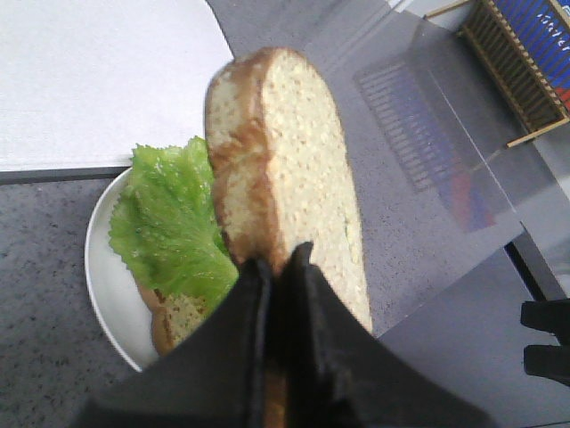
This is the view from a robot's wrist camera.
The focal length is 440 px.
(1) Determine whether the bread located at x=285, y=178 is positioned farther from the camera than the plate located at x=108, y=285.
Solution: no
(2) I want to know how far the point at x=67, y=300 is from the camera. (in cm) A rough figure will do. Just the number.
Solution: 26
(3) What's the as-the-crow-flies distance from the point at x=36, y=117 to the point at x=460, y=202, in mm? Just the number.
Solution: 659
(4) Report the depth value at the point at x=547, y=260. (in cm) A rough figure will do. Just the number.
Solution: 92
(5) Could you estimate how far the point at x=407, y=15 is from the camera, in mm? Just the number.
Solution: 1156
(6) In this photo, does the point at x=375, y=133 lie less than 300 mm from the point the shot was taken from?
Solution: no
